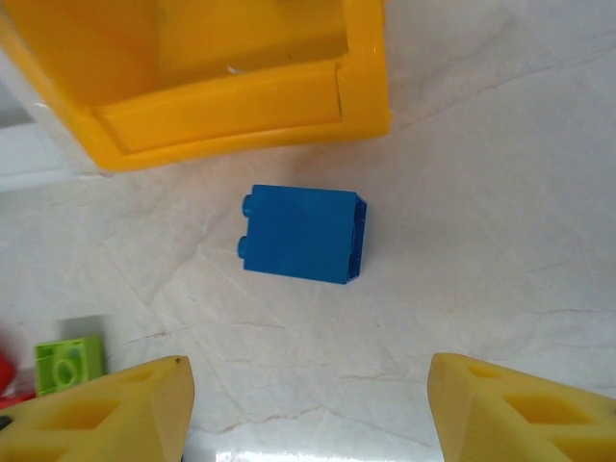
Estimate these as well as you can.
1. Give a pixel on the pale marbled worktop, and its distance along the optical axis in centimetres.
[481, 192], 15 cm
2. How far does the point at [279, 98] lie from the point of view of this shot in centimetres? Roughly is fine. Digits only.
13
3. Give me the range from the camera to the green brick. Report lengths in centimetres. Roughly is fine. Digits only.
18
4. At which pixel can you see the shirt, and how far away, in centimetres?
shirt not visible
